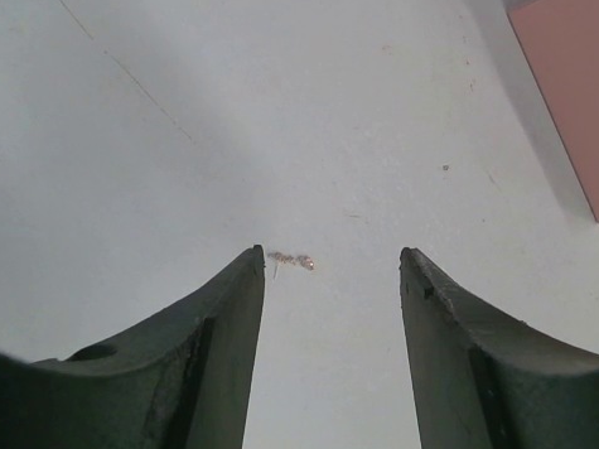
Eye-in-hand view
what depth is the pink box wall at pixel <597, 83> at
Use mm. 285 millimeters
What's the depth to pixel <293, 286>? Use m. 0.303 meters
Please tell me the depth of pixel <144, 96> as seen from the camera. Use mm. 273 millimeters
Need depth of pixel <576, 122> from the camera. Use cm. 31.7 centimeters
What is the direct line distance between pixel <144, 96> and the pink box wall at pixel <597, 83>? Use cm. 26.9 centimeters
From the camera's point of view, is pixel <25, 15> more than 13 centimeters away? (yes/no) Yes
